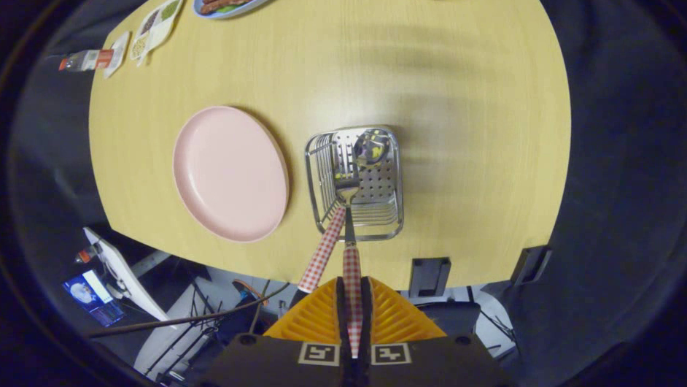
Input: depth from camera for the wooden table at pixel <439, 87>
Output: 0.226 meters
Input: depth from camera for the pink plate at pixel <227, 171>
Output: 0.305 meters
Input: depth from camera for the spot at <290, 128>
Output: 0.274 meters
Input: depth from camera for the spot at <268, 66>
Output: 0.250 meters
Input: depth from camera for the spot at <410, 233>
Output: 0.293 meters
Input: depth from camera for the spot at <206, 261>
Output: 0.392 meters
